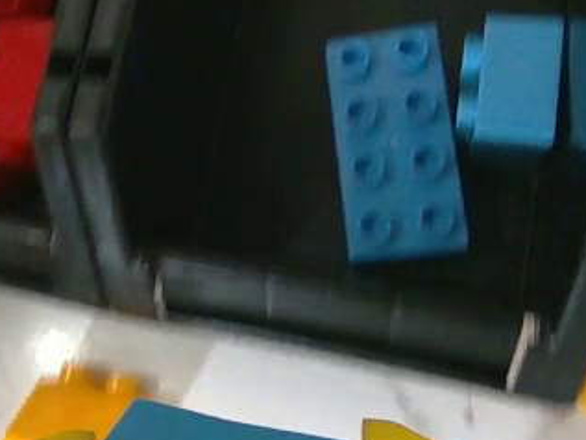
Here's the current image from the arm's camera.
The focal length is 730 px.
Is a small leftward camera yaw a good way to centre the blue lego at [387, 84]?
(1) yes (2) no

2

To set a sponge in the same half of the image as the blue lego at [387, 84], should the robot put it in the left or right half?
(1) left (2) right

2

